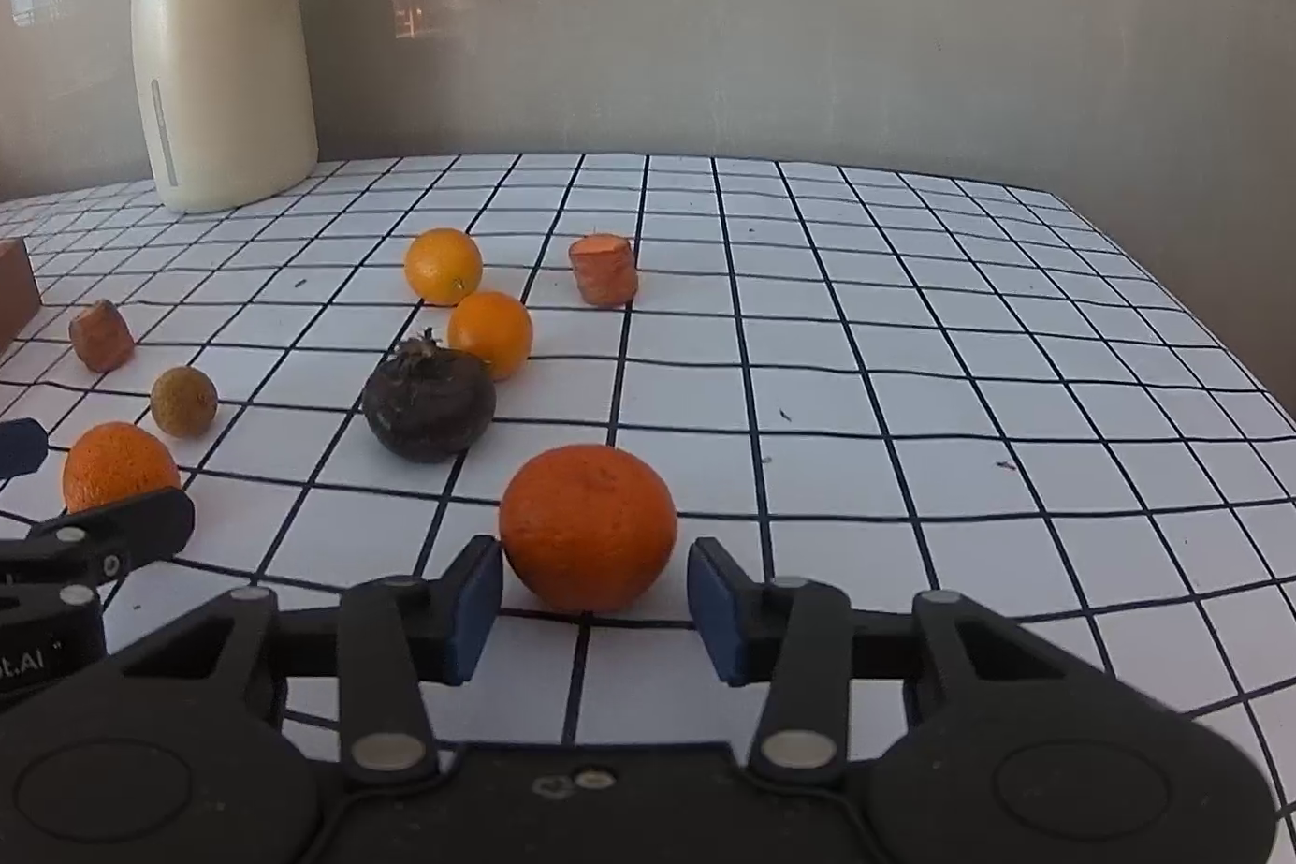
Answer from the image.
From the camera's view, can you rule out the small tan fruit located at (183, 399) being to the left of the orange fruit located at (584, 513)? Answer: No
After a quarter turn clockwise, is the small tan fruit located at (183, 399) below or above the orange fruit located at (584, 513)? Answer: Above
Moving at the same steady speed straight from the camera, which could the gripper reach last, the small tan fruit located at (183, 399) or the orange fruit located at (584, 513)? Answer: The small tan fruit
